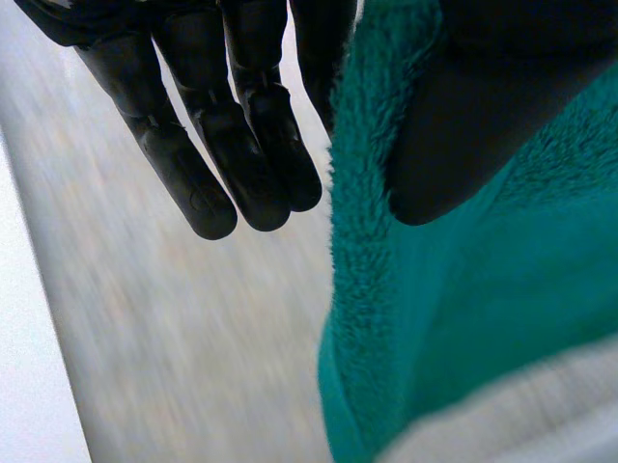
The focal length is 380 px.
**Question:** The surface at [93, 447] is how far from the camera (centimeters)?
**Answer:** 47.2 cm

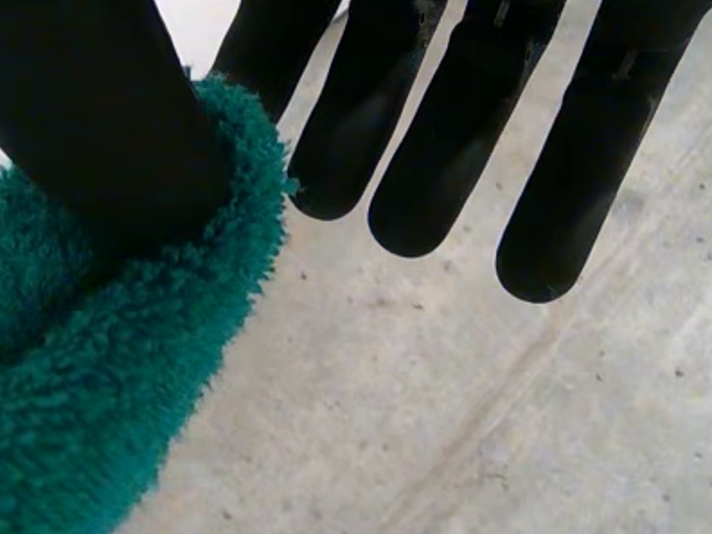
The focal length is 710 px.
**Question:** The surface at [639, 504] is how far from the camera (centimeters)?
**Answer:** 64.5 cm

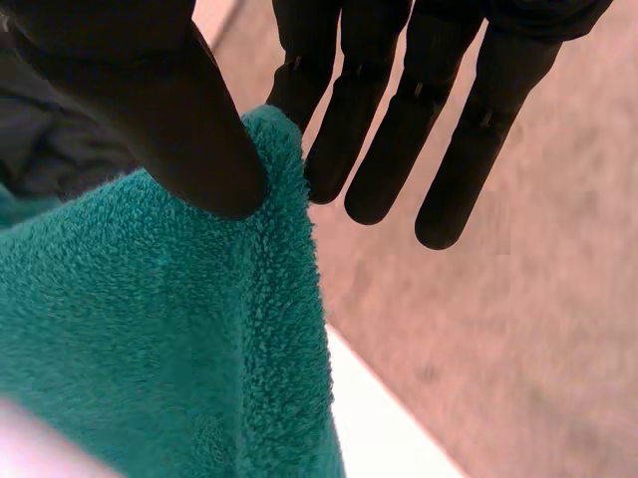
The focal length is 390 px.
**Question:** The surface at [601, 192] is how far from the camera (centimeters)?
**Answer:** 49.4 cm

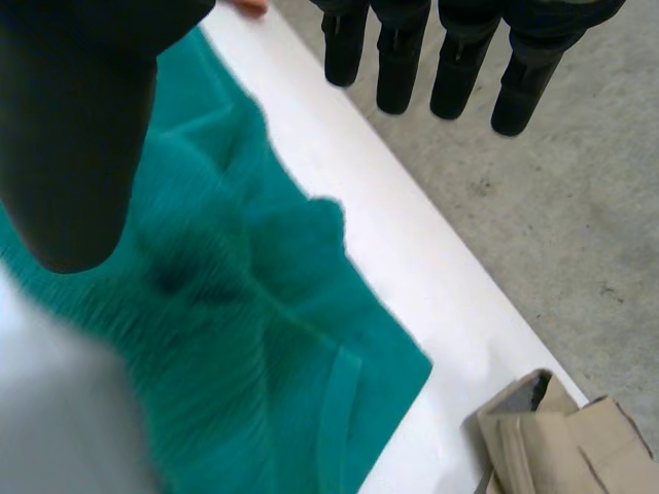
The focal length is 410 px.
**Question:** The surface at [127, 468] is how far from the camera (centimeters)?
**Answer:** 15.7 cm

